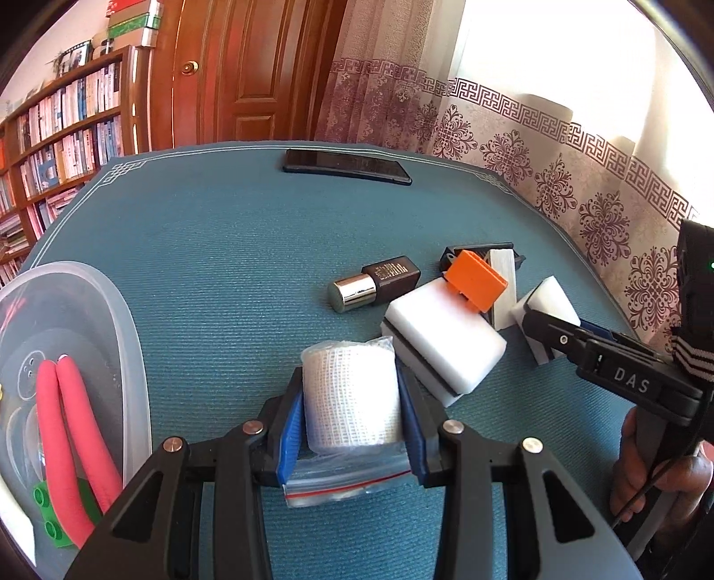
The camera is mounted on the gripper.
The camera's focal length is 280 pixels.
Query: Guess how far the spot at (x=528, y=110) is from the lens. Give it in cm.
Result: 37.2 centimeters
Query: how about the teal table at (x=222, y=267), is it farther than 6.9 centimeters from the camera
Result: yes
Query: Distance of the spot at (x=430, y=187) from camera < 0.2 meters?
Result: no
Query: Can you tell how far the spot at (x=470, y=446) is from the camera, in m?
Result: 0.065 meters
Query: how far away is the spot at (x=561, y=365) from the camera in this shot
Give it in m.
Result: 0.162 meters
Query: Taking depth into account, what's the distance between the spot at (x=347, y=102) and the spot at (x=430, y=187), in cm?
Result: 56.4 centimeters
